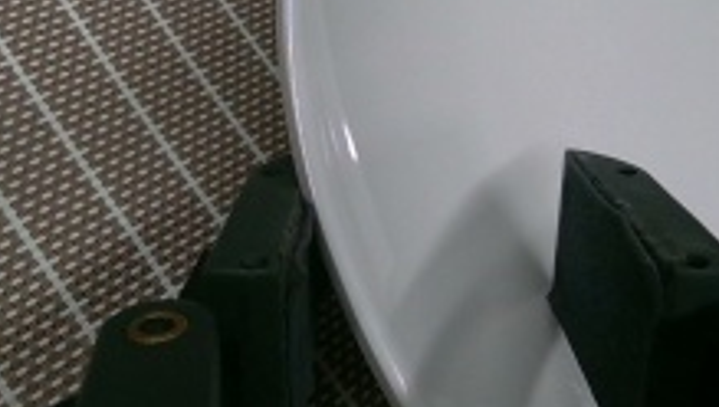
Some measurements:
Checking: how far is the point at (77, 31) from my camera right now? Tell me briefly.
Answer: Roughly 12.1 cm from the viewpoint.
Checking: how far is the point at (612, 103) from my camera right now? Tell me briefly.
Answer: Roughly 13.2 cm from the viewpoint.
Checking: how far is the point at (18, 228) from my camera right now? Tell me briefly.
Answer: Roughly 10.6 cm from the viewpoint.
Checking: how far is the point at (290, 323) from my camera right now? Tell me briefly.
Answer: Roughly 7.6 cm from the viewpoint.
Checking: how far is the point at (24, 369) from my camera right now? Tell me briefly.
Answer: Roughly 10.0 cm from the viewpoint.
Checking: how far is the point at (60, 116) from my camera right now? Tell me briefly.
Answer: Roughly 11.5 cm from the viewpoint.
